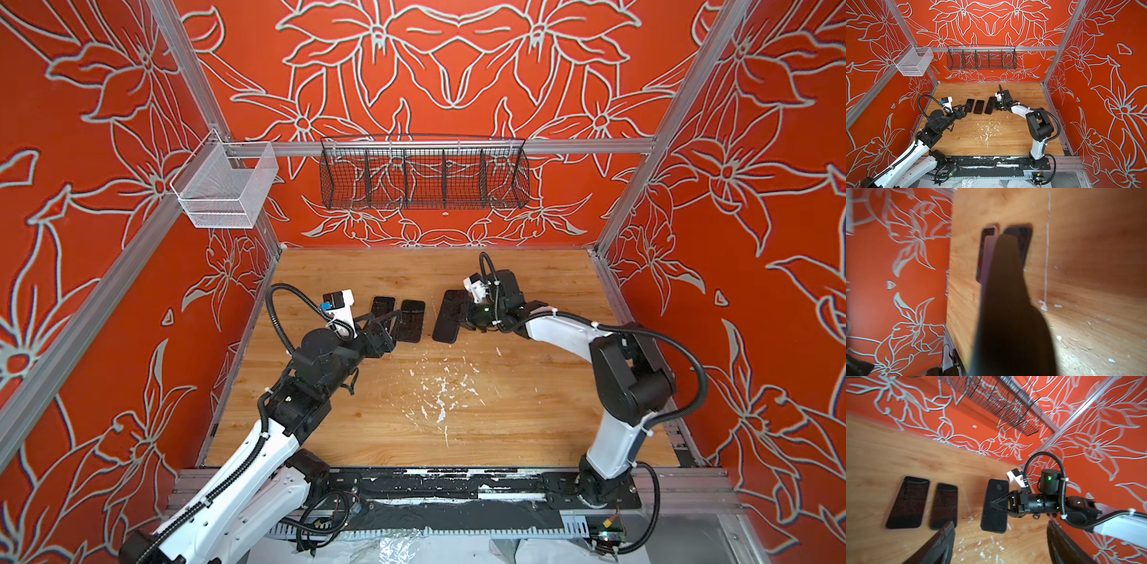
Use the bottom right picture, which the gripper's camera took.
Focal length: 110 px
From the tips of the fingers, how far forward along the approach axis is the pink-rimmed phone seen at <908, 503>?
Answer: around 15.8 cm
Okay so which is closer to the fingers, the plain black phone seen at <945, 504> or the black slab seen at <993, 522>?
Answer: the black slab
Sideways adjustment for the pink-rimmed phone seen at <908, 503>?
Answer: left by 24.4 cm
